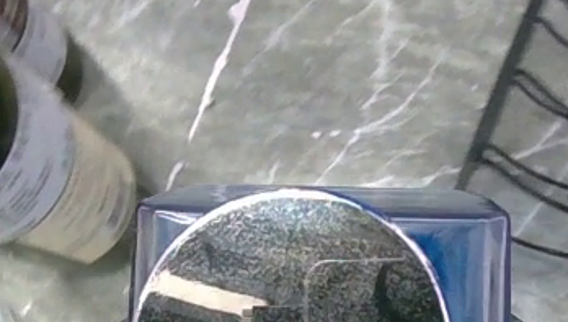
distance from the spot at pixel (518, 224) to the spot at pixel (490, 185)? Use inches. Roughly 1.1 inches in a straight line.
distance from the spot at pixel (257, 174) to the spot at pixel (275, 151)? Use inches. Roughly 0.7 inches in a straight line.
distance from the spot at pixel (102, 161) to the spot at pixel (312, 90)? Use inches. Roughly 5.9 inches in a straight line.
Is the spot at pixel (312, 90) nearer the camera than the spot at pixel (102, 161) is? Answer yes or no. No.
